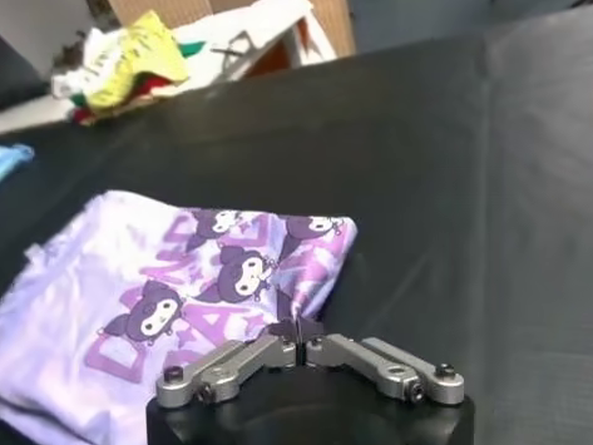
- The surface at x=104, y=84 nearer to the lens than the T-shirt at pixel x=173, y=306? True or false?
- false
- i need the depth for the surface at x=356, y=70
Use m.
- about 0.530 metres
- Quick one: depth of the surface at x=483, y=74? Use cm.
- about 41.4 centimetres
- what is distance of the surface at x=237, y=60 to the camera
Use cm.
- about 87.4 centimetres
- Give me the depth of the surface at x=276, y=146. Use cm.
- about 44.7 centimetres
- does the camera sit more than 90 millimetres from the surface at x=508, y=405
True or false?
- true
